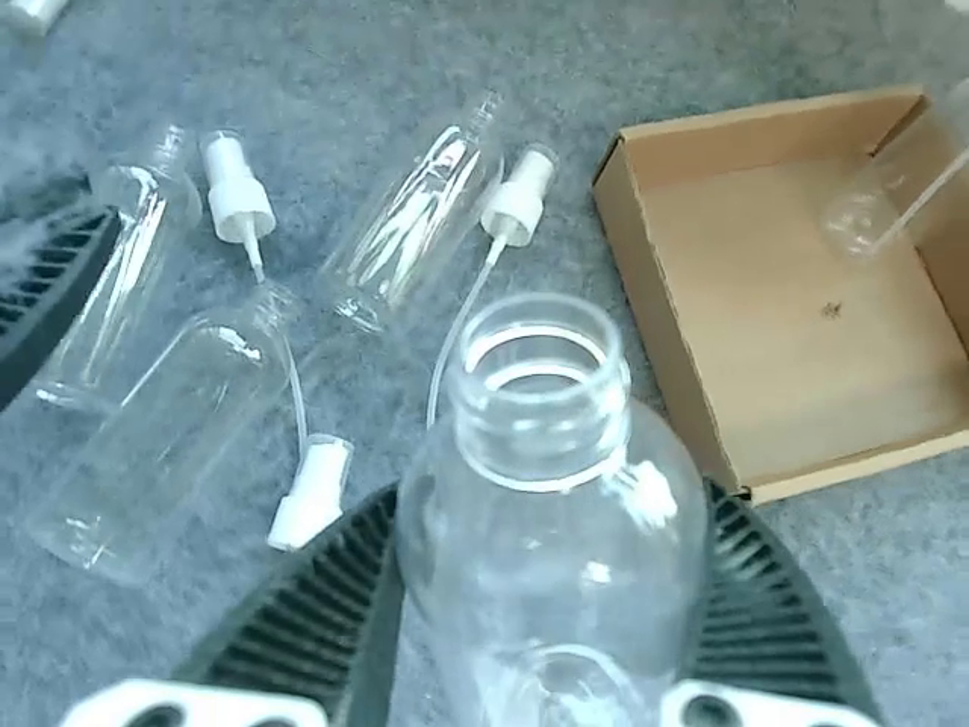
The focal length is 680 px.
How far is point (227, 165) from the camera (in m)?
0.271
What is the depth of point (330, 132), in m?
0.304
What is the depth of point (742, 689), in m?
0.083
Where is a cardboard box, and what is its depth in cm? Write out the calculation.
Location: (756, 317)
Endpoints: (770, 103), (834, 484)
Size in pixels = sqrt((834 - 770)**2 + (484 - 103)**2) = 386 px
Physical size ~ 15.9 cm
Depth = focal length * physical size / size in pixels = 680 * 15.9 / 386 = 28.0 cm
